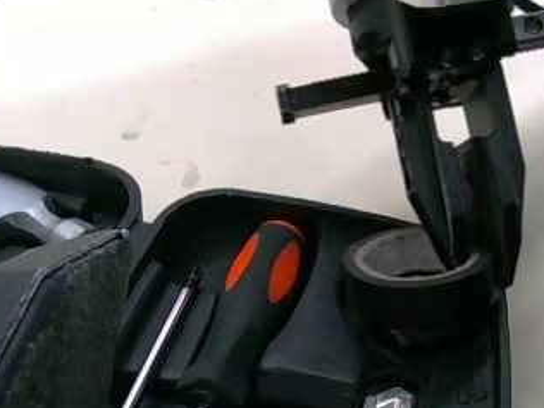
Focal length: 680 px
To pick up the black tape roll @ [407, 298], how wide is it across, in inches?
about 2.0 in
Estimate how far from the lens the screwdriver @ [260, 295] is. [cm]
about 24.3 cm
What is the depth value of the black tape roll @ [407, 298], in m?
about 0.226 m
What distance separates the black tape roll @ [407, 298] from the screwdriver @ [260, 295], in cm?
about 5.3 cm
